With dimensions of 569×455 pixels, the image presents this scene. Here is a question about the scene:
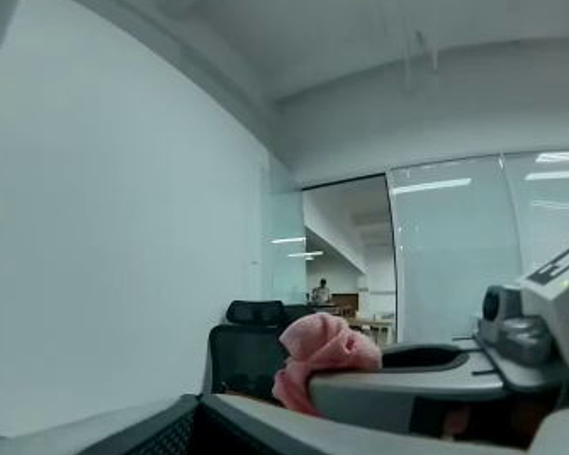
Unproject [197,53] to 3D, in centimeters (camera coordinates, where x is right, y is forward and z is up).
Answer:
(-63.4, 195.5, 151.9)

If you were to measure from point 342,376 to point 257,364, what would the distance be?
136.3 centimetres

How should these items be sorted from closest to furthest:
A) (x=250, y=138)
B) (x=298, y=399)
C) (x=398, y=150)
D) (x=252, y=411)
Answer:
(x=252, y=411) < (x=298, y=399) < (x=250, y=138) < (x=398, y=150)

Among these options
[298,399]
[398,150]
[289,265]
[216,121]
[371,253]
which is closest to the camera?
[298,399]

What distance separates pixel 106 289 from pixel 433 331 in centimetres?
260.9

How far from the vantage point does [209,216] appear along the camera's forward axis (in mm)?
1498

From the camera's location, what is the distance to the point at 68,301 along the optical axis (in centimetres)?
65.6

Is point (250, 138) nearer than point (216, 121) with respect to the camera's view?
No

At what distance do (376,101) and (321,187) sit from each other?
3.831 feet

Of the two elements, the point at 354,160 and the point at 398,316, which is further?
the point at 354,160

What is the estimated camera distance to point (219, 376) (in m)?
1.21

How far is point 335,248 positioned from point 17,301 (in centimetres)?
438.7

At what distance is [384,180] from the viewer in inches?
111.16

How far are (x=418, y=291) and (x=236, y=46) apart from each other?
291.8 cm

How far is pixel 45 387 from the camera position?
19.41 inches

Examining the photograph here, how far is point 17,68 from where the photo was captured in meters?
0.57

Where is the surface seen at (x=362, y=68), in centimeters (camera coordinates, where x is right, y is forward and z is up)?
(97.1, 290.7, 181.7)

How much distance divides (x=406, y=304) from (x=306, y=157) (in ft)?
6.05

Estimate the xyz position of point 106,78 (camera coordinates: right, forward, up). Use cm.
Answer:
(-76.5, 94.7, 74.2)

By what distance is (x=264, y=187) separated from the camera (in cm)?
224.5

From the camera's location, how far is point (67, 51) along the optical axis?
30.22 inches

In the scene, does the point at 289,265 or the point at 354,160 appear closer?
the point at 289,265

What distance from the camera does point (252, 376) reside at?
124.6 cm
